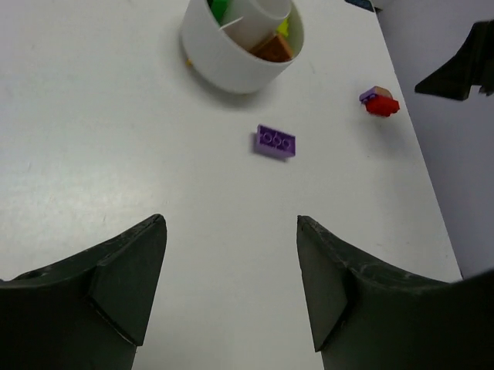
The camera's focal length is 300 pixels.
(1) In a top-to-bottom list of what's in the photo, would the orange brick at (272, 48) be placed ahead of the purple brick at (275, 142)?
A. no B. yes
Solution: B
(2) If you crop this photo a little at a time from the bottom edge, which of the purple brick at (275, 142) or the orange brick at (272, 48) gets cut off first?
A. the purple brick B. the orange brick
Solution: A
